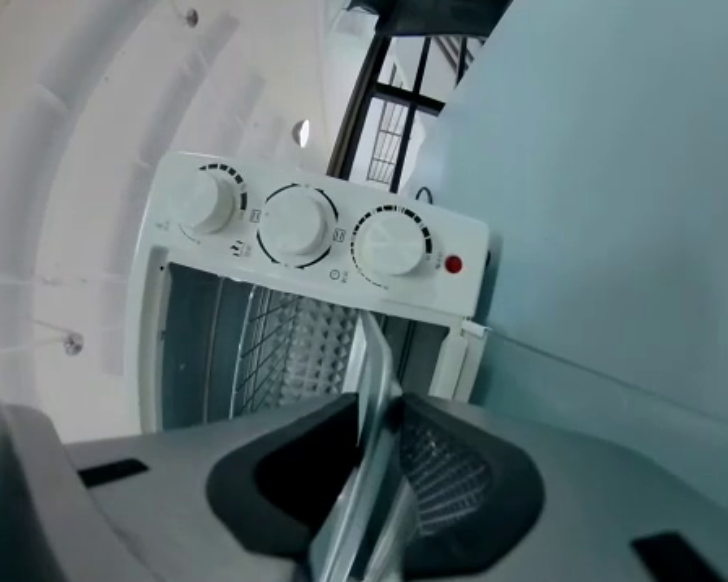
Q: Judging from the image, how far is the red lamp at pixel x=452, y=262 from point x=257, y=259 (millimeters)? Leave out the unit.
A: 128
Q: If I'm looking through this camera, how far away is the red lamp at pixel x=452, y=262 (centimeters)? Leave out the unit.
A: 16.0
